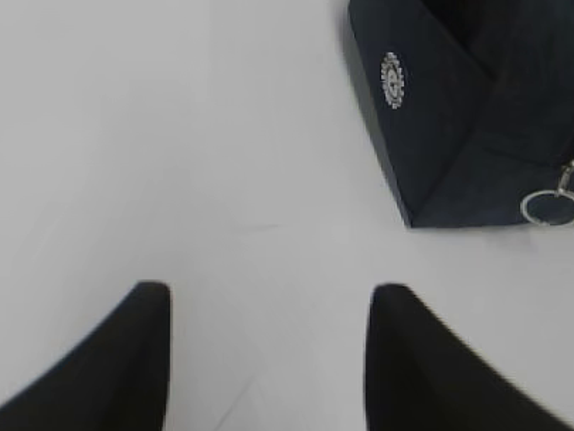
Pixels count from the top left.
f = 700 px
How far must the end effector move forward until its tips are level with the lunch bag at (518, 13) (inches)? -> 8.0 inches
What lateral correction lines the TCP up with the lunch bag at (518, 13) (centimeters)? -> right by 11.0 centimeters
